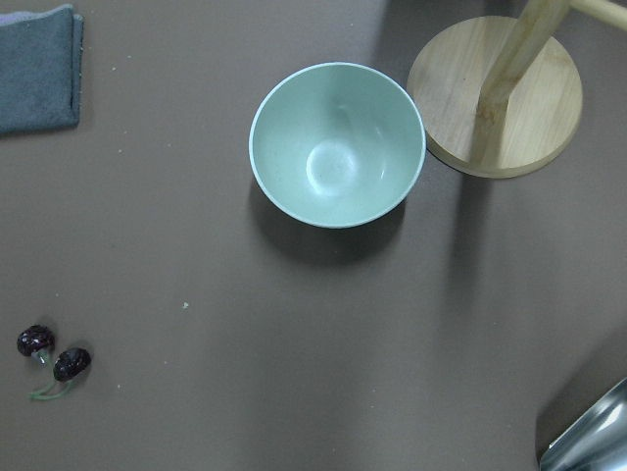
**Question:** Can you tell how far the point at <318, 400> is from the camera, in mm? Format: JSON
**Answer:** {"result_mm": 359}

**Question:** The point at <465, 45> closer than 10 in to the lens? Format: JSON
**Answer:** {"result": false}

